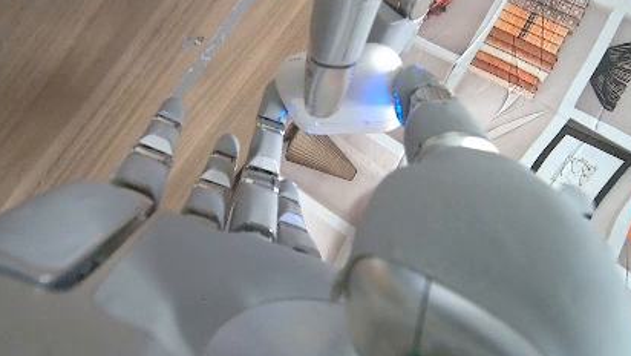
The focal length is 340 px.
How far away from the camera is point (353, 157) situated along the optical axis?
0.58 m

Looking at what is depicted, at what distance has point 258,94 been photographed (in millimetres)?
476

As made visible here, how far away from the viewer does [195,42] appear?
1.009 ft

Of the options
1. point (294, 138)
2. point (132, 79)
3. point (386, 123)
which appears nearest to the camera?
point (386, 123)

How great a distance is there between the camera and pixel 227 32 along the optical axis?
34.0 centimetres

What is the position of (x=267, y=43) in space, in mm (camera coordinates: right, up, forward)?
(-62, 157, 416)

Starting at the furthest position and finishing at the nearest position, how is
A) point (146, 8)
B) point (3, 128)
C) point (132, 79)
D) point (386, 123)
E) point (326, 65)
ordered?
1. point (132, 79)
2. point (146, 8)
3. point (3, 128)
4. point (386, 123)
5. point (326, 65)

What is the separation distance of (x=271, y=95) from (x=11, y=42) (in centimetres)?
16.5

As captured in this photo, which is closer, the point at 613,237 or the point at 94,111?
the point at 94,111

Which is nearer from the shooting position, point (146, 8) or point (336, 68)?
point (336, 68)

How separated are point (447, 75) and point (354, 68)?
1.633 feet

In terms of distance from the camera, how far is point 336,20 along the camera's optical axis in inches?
4.13

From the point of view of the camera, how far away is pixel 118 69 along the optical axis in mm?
256

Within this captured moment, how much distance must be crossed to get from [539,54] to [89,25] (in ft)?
2.01

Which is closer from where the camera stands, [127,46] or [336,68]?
[336,68]

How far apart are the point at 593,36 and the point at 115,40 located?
66.1cm

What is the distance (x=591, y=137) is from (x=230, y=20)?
0.53 m

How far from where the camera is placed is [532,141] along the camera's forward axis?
541 millimetres

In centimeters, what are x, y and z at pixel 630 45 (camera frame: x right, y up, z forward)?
(46.5, 18.5, 54.0)

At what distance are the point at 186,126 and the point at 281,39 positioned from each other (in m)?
0.17

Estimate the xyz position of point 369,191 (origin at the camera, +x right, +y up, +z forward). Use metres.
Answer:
(0.086, -0.018, 0.573)

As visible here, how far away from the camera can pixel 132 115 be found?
29.8cm

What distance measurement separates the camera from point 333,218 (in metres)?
0.57
